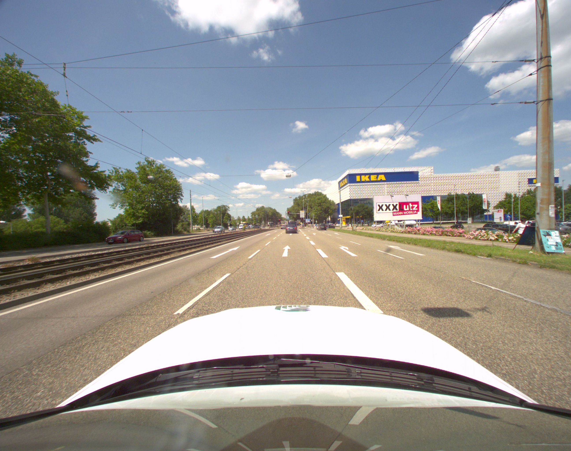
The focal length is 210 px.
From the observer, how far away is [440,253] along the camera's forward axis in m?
10.2

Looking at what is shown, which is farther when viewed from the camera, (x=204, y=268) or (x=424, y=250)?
(x=424, y=250)

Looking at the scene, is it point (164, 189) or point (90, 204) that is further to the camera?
point (164, 189)

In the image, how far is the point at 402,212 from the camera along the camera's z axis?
3630 centimetres

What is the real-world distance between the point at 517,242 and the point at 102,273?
53.1ft

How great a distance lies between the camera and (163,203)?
39.4m

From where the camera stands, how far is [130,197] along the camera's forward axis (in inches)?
1459

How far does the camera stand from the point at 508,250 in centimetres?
918

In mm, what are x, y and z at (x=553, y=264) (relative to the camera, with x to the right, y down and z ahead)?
(8258, 1236, 6674)

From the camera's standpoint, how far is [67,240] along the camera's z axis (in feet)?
79.9

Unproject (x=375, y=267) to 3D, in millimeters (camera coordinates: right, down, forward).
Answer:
(2905, 1440, 7261)

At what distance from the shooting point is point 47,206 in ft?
77.0

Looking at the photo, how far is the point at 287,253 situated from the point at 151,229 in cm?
4056

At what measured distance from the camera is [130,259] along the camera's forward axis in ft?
35.4

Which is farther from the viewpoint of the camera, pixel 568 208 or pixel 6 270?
pixel 568 208

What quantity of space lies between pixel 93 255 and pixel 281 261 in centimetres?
1169

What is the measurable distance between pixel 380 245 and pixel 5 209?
37202 mm

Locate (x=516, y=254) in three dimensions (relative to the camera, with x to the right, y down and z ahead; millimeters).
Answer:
(8570, 1111, 8068)

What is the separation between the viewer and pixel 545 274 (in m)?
6.00

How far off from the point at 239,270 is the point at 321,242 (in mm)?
10714

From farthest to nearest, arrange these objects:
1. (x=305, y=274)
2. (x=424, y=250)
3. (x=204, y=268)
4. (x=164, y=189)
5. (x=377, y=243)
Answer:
1. (x=164, y=189)
2. (x=377, y=243)
3. (x=424, y=250)
4. (x=204, y=268)
5. (x=305, y=274)

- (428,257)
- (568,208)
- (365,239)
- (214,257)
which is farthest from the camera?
(568,208)

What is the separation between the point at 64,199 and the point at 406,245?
38.3 meters
